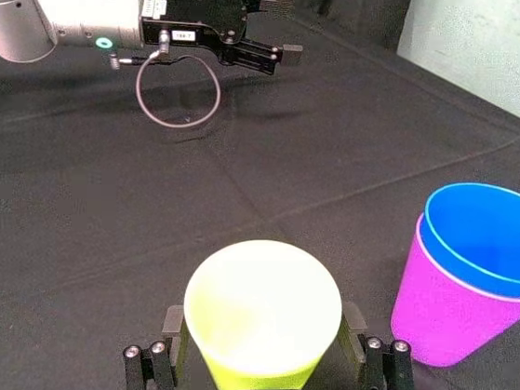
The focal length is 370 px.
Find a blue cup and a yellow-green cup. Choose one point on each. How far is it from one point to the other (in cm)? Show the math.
Blue cup: pixel (475, 230), depth ≈ 19.7 cm
Yellow-green cup: pixel (267, 297), depth ≈ 17.8 cm
Offset in the image plane ≈ 11.9 cm
Depth offset = 19.7 - 17.8 = 1.9 cm
Total distance = √(offset in the image plane² + depth offset²) = √(11.9² + 1.9²) = 12.1 cm
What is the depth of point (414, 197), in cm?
31.9
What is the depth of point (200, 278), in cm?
16.4
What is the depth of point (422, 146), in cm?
37.8
